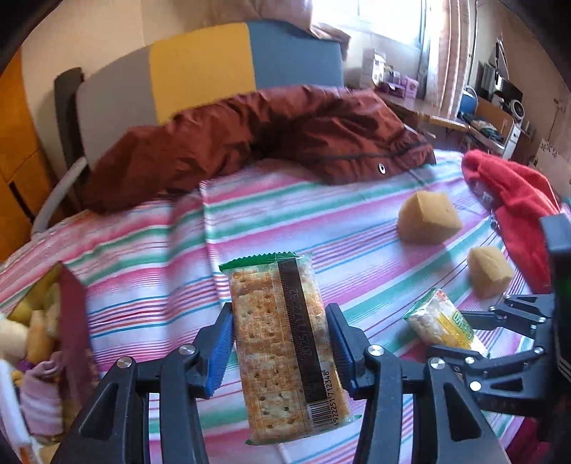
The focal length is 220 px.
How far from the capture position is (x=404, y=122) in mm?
684

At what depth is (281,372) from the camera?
0.089m

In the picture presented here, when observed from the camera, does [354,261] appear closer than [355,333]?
No

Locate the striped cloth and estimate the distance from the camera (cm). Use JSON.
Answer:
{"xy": [150, 250], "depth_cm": 23.0}

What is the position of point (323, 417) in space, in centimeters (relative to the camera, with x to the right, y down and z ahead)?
(1.9, 7.5, 7.6)

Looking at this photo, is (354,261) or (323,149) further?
(323,149)

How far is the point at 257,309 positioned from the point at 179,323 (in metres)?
0.112

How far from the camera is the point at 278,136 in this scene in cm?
32.1

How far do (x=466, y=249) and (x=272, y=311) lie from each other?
0.957ft

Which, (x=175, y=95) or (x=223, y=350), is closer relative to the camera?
(x=223, y=350)

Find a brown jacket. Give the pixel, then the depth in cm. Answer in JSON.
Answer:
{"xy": [286, 132], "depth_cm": 31.5}

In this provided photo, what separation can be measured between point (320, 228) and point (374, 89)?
1068mm

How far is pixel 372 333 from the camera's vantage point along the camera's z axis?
0.167m

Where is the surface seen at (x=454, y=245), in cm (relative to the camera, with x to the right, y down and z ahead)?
(23.6, -0.6, 23.1)

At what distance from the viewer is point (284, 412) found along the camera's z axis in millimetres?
79

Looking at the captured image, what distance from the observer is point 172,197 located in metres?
0.288

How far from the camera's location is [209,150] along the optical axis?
10.18 inches

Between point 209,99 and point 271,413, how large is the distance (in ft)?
2.808

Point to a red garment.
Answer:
[514,203]

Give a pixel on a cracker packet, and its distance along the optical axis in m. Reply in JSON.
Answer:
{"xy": [286, 353], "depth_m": 0.094}

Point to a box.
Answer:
[73,321]

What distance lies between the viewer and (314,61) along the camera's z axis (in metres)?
0.614
